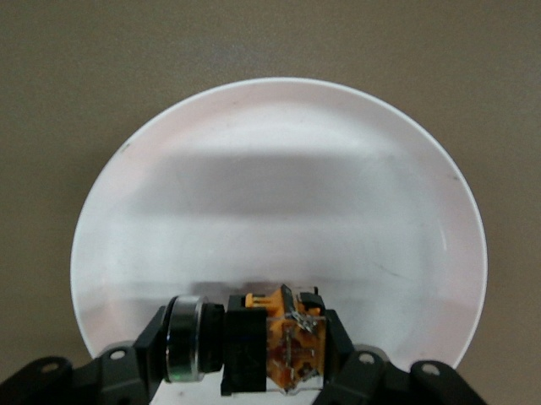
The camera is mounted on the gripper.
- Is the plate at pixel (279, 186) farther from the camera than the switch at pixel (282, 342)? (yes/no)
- yes
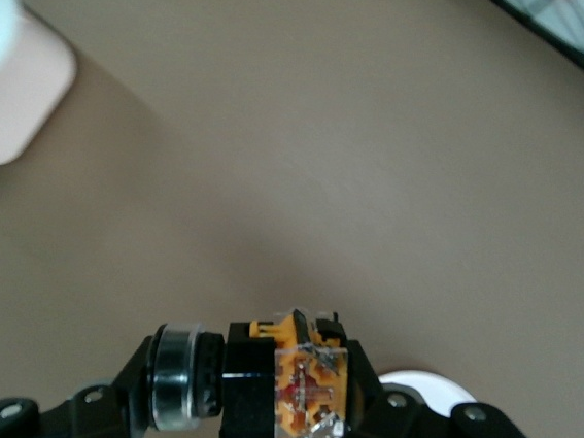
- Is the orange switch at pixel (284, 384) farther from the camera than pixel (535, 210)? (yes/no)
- no
